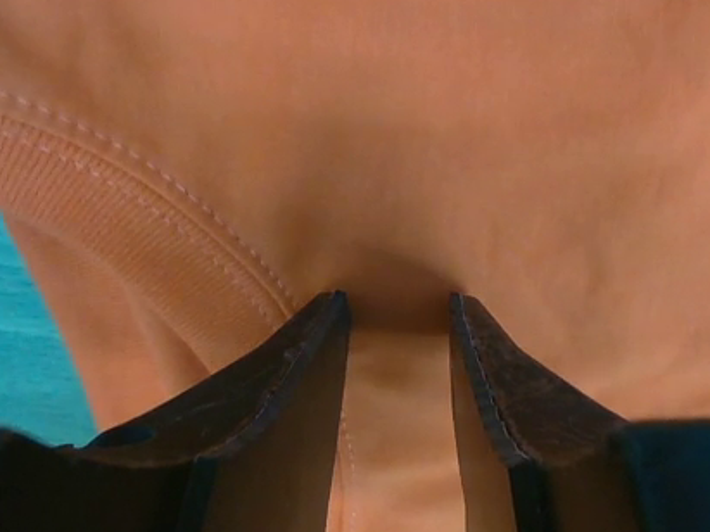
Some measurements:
Question: Please tell me the depth of pixel (52, 215) as seen from the camera. Don't use digits.
Answer: Fourteen centimetres.

Question: Using depth, how far is pixel (577, 82) from pixel (147, 380)? Don't use digits.
Answer: Twelve centimetres.

Question: Please report the distance between the lens and pixel (700, 63). Don't use digits.
Answer: Twelve centimetres.

